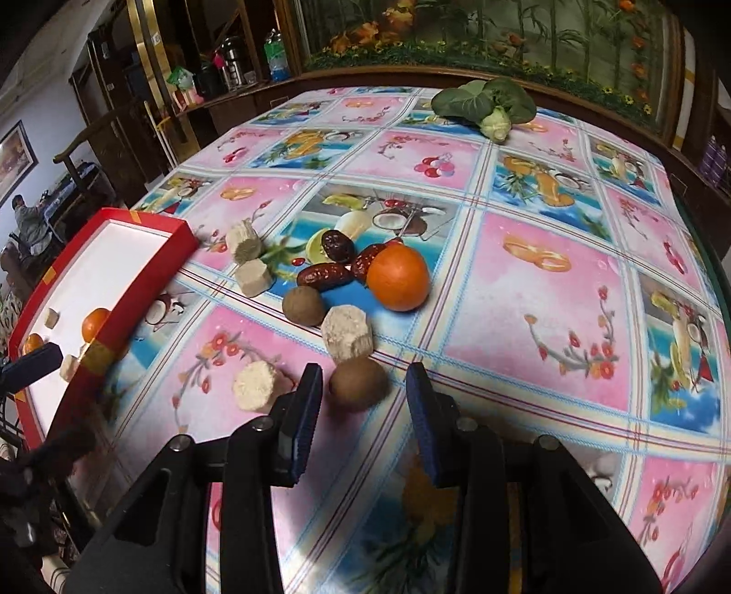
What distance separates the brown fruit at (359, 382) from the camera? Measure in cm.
approx. 11.4 cm
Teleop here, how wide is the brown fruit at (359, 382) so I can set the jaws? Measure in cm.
approx. 2.6 cm
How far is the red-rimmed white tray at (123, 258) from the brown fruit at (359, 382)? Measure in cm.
approx. 29.4 cm
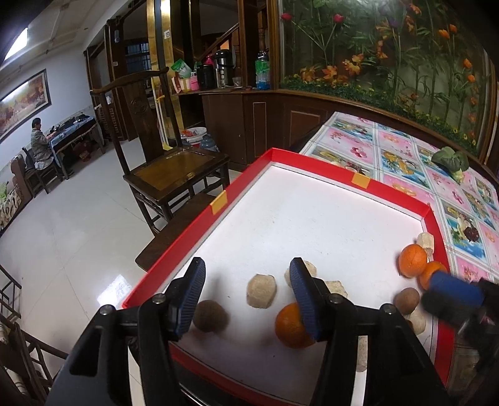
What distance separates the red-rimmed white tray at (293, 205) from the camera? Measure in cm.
approx. 21.2 cm
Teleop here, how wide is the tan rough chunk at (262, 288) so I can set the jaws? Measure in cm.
approx. 2.1 cm
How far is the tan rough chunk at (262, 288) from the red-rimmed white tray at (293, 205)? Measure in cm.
approx. 11.4 cm
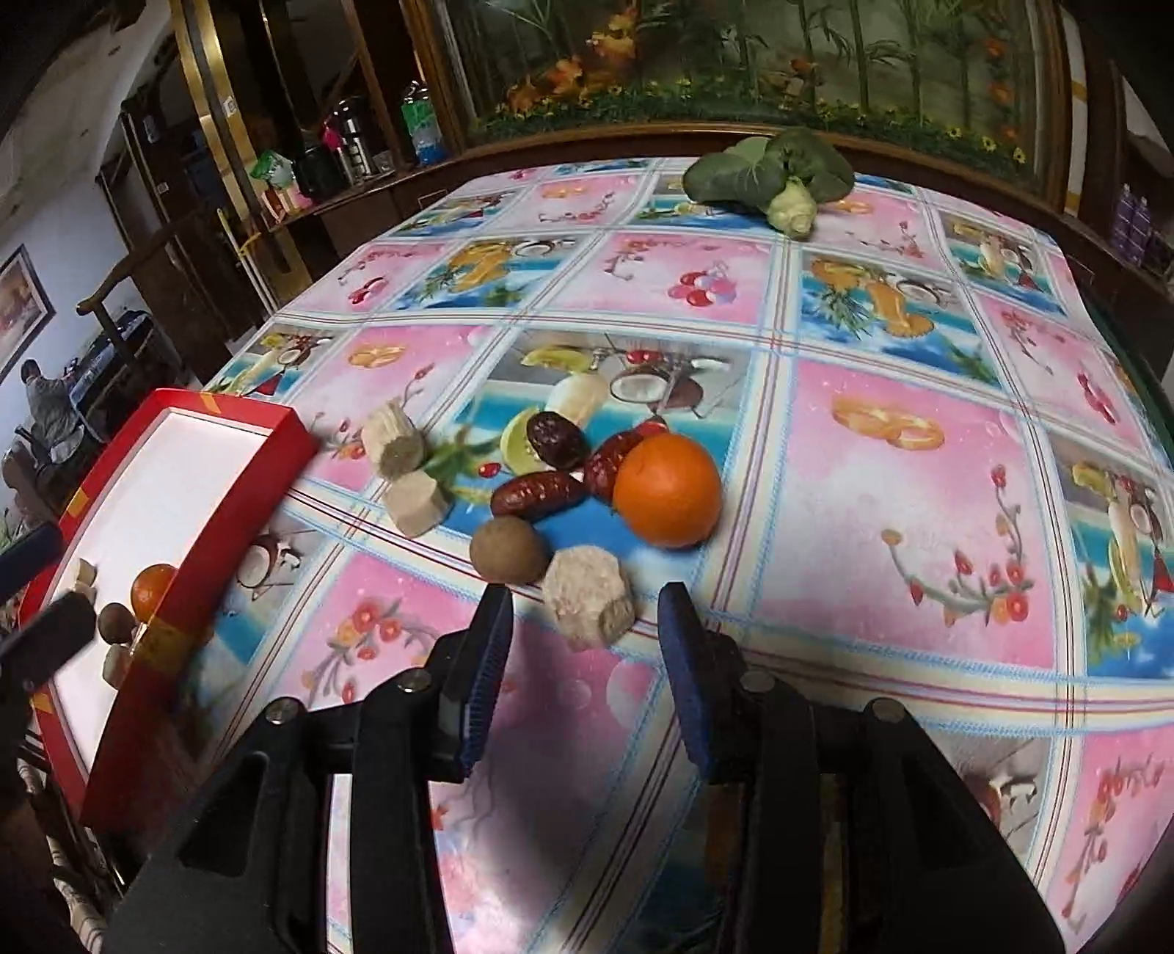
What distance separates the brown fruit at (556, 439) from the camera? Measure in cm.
approx. 16.1 cm
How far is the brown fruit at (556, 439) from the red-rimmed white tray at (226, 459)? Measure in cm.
approx. 22.1 cm
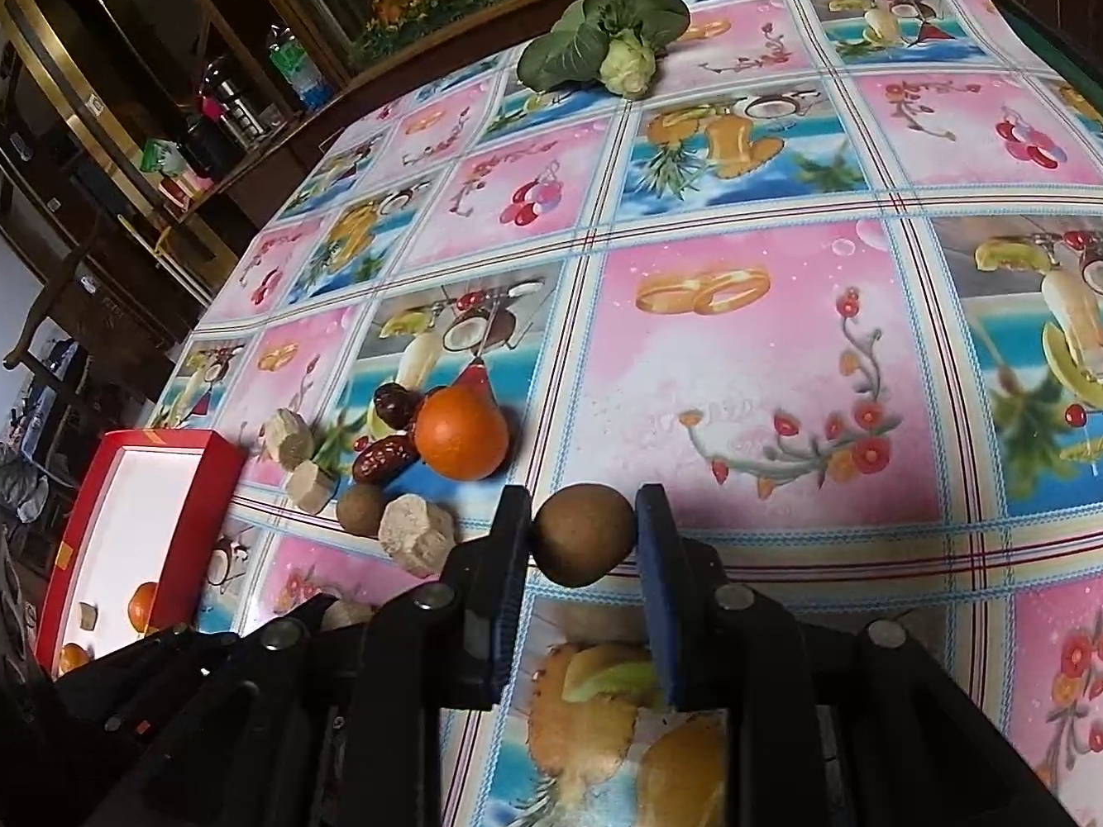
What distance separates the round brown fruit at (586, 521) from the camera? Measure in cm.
approx. 11.3 cm
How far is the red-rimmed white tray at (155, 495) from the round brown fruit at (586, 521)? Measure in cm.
approx. 36.7 cm
